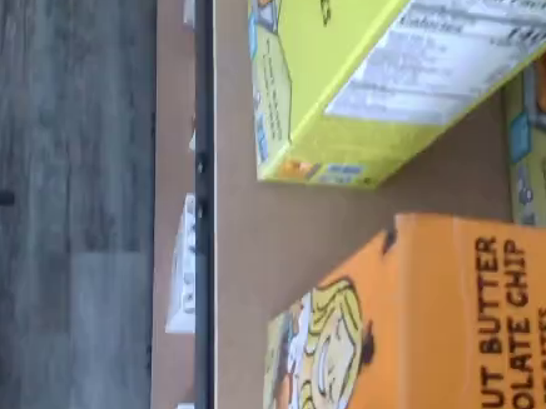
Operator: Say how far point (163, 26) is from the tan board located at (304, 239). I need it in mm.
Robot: about 790mm
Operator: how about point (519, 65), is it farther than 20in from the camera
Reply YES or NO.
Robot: NO
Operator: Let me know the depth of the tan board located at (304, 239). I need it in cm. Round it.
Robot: about 29cm
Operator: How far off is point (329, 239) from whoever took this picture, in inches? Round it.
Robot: about 12in
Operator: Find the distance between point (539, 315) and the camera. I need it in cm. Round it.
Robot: about 14cm
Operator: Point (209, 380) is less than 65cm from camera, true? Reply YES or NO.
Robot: YES
